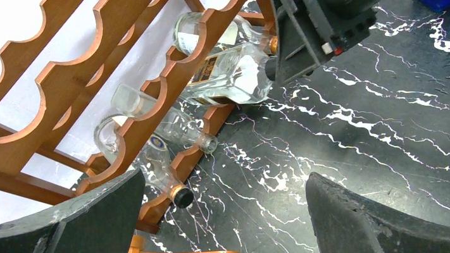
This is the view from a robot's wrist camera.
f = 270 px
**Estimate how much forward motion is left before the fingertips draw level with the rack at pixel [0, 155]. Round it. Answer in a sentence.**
It's 0.07 meters.

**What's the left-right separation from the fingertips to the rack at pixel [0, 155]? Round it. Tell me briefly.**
For the rack at pixel [0, 155]: 0.21 meters to the left.

